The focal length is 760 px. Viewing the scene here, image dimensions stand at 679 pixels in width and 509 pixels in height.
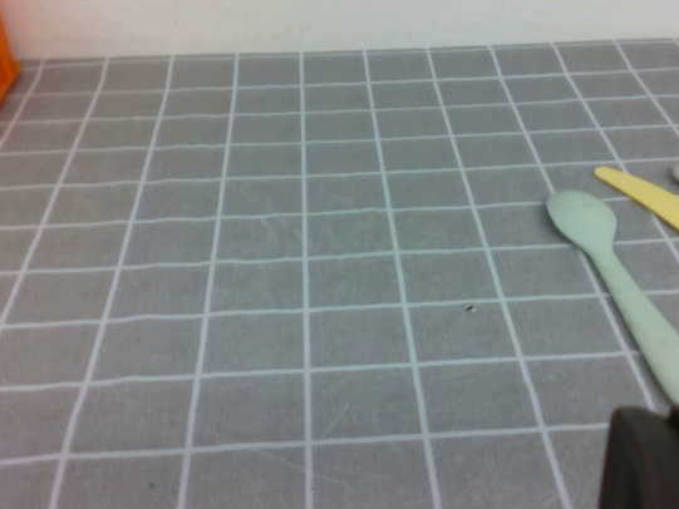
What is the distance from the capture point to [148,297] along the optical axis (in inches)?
15.27

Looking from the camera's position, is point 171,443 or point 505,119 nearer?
point 171,443

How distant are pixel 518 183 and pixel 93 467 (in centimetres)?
29.0

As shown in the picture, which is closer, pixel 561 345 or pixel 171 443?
pixel 171 443

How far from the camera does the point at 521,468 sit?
31.4cm

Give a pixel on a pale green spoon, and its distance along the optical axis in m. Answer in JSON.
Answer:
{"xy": [631, 299], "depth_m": 0.386}

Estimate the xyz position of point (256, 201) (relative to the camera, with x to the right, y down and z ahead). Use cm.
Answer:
(-4.9, -3.2, 45.1)

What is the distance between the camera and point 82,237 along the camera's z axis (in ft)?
1.39

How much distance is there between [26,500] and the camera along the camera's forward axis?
302 millimetres

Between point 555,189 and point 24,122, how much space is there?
0.35 meters

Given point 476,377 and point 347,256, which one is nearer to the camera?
point 476,377

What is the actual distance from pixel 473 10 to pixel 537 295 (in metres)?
0.28

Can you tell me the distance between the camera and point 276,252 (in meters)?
0.41

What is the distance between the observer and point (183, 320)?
1.233ft

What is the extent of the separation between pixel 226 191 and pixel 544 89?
0.25m

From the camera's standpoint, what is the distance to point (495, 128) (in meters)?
0.51

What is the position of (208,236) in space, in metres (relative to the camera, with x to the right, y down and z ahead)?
(-0.072, -0.010, 0.425)

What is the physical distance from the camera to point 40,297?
0.39 metres
